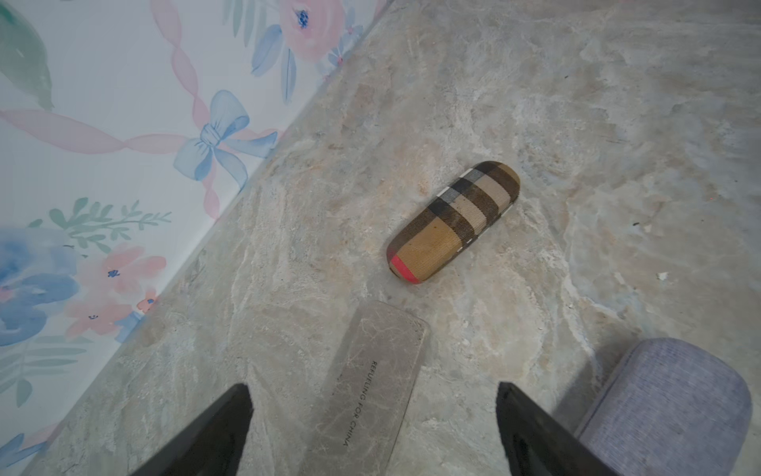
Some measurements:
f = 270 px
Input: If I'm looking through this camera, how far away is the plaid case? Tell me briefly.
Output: The camera is separated from the plaid case by 27.3 centimeters.
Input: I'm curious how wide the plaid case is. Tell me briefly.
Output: The estimated width of the plaid case is 5.9 centimeters.
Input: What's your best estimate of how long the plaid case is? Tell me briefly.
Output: The overall length of the plaid case works out to 16.0 centimeters.
